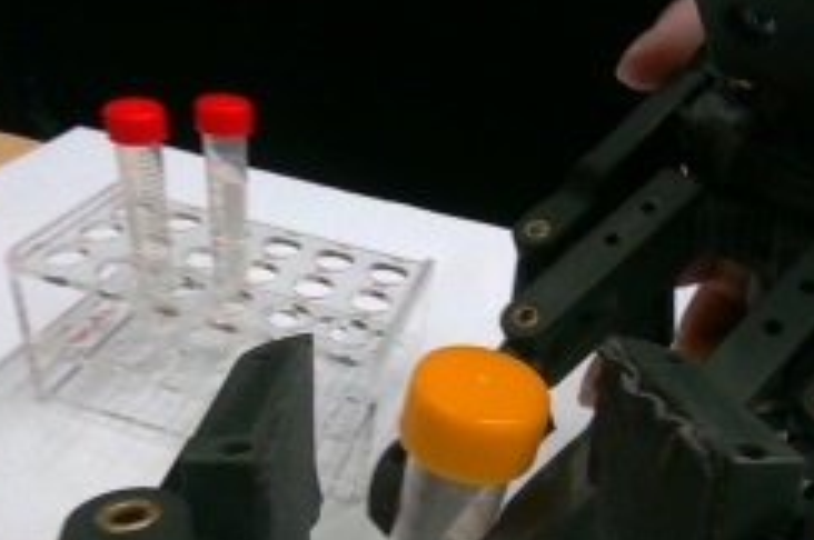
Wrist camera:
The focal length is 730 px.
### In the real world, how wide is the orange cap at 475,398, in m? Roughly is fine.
Probably around 0.02 m.

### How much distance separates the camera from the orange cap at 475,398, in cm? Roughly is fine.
10 cm.

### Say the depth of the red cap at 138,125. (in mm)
The depth is 262 mm.

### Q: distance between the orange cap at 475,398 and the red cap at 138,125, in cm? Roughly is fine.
Close to 21 cm.

